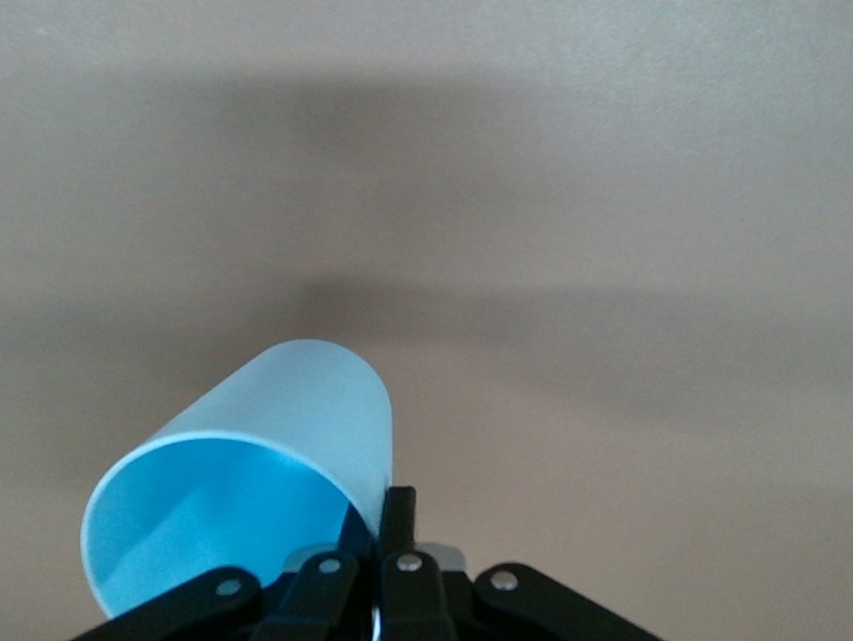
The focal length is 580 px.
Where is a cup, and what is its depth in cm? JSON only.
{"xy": [241, 495], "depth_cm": 19.5}
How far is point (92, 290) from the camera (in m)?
0.325
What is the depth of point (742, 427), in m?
0.310
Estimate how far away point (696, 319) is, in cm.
29.0
